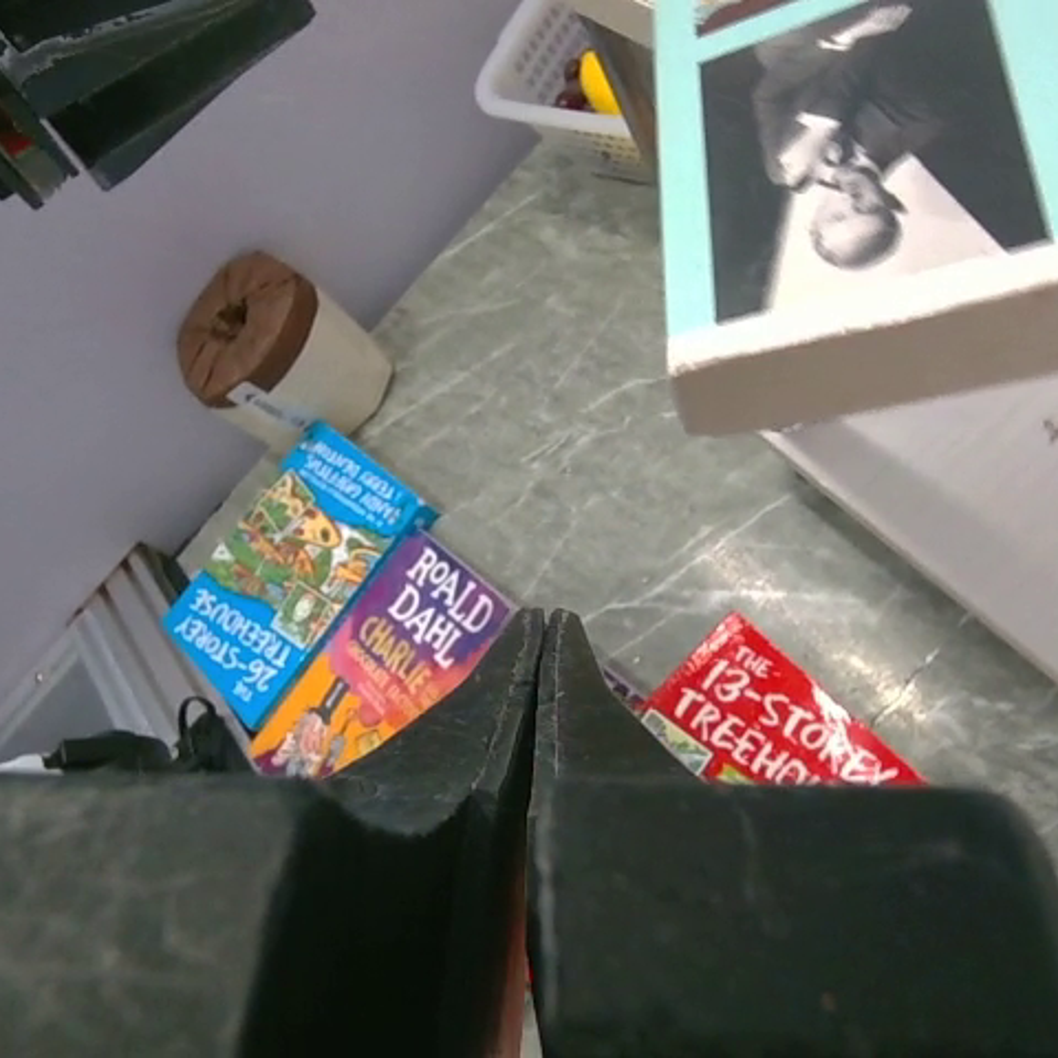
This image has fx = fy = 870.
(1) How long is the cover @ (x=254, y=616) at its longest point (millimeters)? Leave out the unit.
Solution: 197
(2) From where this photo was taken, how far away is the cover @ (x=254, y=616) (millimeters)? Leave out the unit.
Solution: 628
